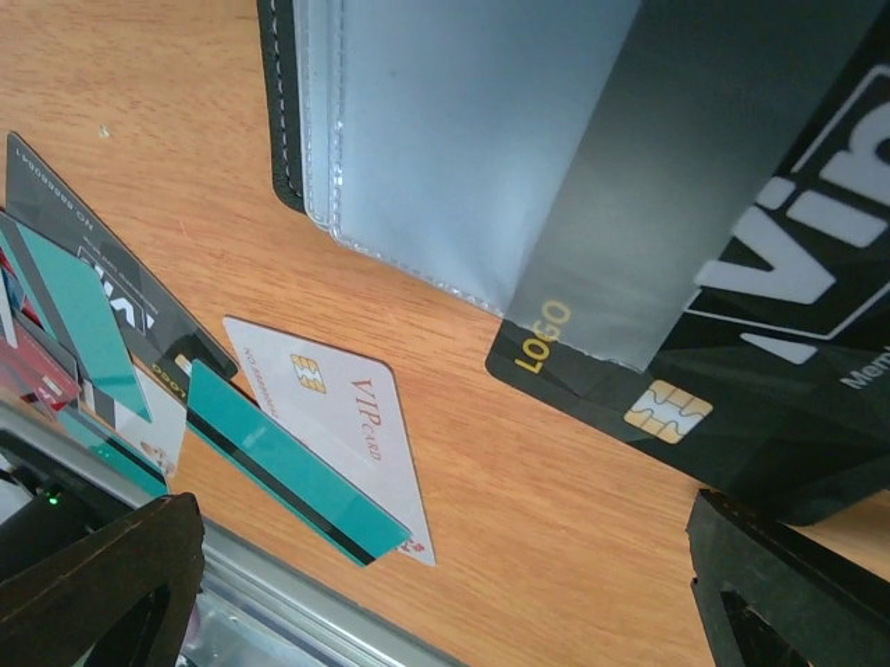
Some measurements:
Q: Which side should I shove the black card at pixel (761, 396) from, right or left, so it slides out of the frame across the closer side edge?
A: left
Q: Which horizontal direction in the camera image points from the black card at pixel (761, 396) toward the white card at pixel (328, 395): left or right?
A: left
Q: Would the black card at pixel (761, 396) need a longer hook than the white card at pixel (328, 395) to pull it in to the camera?
A: no
